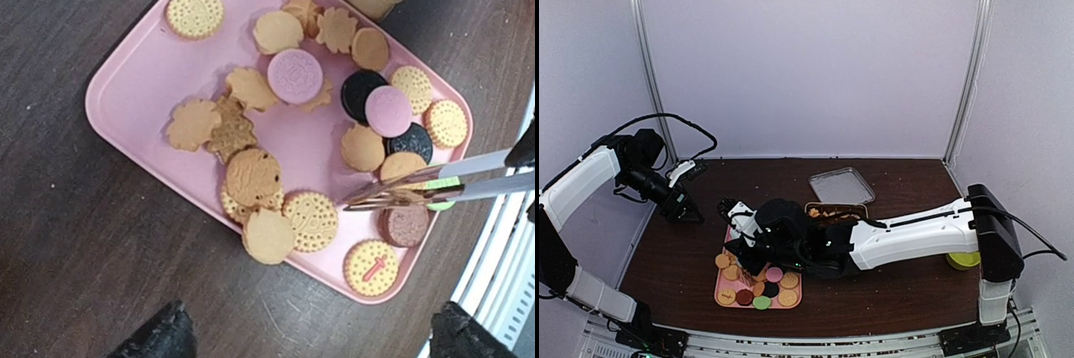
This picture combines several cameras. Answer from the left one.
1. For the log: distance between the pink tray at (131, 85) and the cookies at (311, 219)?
roughly 7 inches
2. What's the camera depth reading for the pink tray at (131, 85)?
roughly 10 inches
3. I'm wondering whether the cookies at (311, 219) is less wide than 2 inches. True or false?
true
